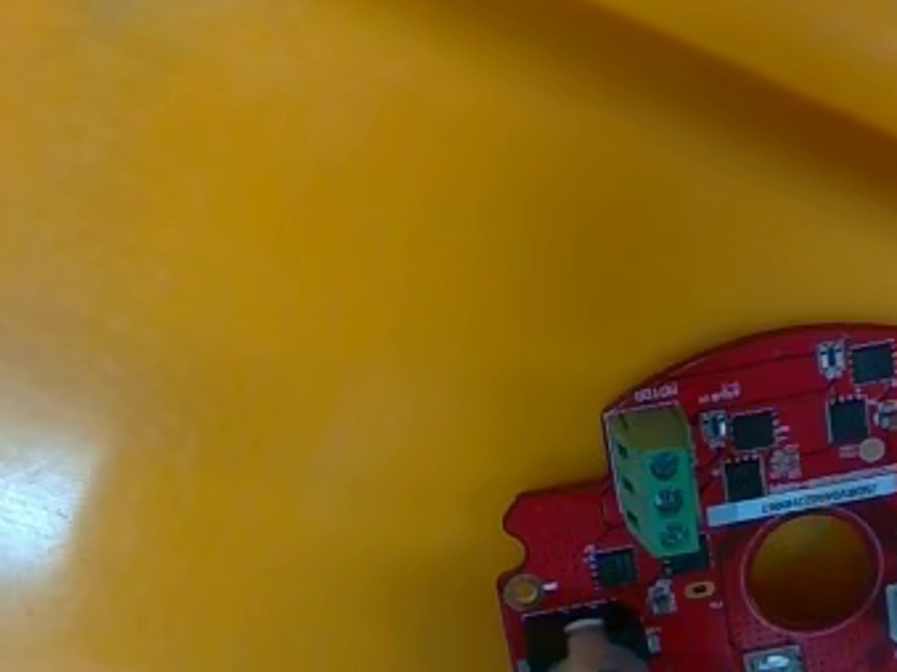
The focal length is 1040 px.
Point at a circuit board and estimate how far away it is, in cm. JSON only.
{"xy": [858, 464], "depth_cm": 15.0}
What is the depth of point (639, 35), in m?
0.132
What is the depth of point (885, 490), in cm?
15.0
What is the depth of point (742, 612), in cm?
15.3
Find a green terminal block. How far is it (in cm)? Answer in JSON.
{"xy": [654, 469], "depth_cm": 13.4}
